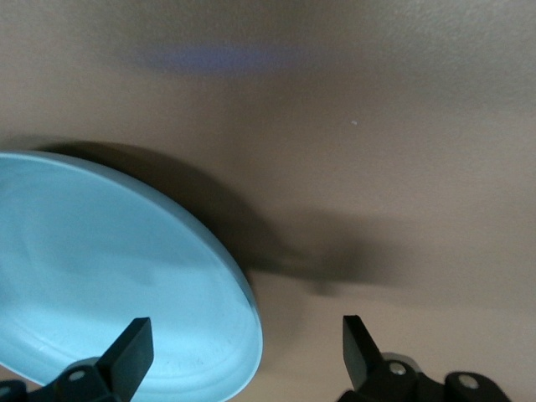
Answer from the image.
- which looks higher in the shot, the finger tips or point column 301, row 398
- The finger tips are higher in the shot.
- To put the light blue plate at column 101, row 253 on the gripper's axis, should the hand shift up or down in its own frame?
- Shift up.
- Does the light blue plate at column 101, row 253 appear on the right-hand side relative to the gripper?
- No.
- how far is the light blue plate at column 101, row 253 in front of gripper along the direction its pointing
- Close to 0.022 m.
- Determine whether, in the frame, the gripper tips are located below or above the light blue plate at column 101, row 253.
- The gripper tips appear below the light blue plate at column 101, row 253 in the frame.
